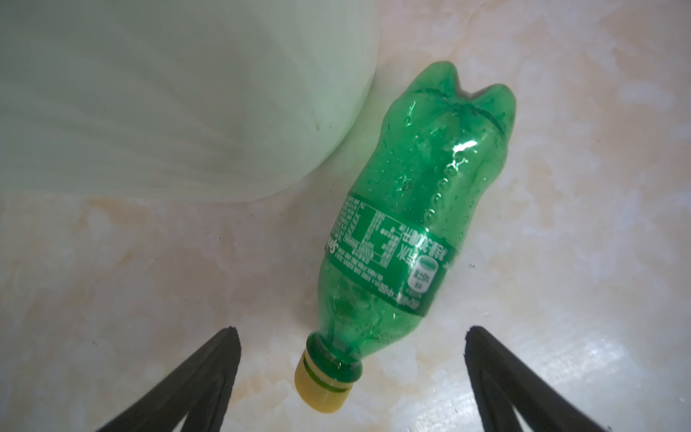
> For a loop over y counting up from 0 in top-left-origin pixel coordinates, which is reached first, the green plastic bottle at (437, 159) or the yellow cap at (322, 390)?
the green plastic bottle
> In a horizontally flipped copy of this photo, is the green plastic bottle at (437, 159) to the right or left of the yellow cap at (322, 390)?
left
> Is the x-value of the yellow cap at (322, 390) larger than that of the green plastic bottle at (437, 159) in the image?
no
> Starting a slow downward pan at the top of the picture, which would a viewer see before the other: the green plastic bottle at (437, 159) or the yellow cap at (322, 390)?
the green plastic bottle
